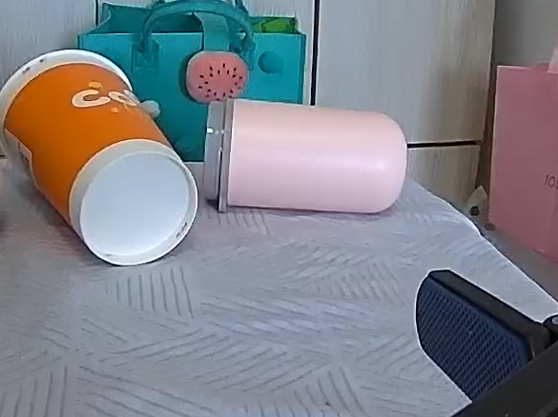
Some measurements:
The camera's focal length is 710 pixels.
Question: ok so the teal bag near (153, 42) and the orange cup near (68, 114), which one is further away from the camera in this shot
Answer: teal bag

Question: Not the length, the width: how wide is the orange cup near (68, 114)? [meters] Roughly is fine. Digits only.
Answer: 0.06

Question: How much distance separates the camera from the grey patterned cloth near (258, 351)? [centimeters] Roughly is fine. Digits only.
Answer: 25

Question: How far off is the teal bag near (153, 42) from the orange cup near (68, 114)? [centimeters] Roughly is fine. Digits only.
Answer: 54

